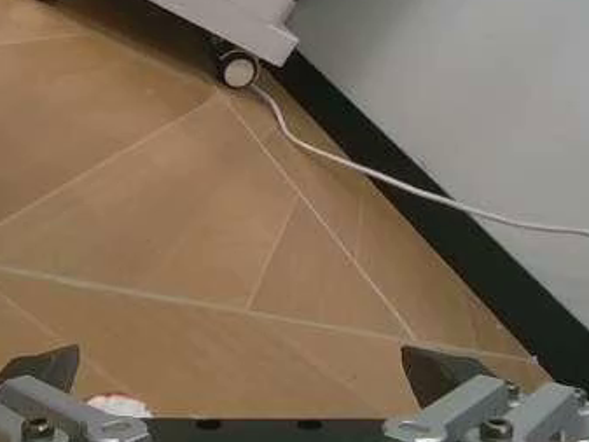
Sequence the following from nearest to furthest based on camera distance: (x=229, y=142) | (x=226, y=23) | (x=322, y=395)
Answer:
(x=322, y=395)
(x=229, y=142)
(x=226, y=23)

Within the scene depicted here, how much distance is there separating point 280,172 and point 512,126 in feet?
0.97

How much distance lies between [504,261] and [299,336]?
410mm

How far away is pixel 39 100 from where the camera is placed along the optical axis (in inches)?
19.71

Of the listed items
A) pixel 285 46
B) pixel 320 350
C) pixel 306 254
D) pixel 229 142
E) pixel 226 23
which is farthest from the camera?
pixel 285 46

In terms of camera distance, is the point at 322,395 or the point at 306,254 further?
the point at 306,254

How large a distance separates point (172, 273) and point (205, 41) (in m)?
0.67

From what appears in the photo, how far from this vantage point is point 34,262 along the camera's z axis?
1.130ft

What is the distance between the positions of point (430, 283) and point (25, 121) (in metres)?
0.46

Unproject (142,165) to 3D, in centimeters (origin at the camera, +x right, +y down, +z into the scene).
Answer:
(-12.0, -4.4, 52.9)

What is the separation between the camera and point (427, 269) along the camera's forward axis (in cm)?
78.1

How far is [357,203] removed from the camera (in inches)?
32.61

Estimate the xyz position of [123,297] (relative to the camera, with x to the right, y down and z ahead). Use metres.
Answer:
(-0.095, 0.043, 0.373)

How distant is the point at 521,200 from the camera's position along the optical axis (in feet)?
2.68

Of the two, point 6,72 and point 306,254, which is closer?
point 6,72

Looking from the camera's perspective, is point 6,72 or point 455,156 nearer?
point 6,72

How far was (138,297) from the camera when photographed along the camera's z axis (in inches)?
15.08

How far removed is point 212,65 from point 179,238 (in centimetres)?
51.1

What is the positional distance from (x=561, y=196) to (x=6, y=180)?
610 millimetres

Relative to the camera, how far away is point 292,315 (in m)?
0.49

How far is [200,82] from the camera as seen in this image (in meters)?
0.83

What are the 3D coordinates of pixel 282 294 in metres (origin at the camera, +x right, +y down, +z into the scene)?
(-0.010, 0.053, 0.503)

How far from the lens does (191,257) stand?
1.506 feet
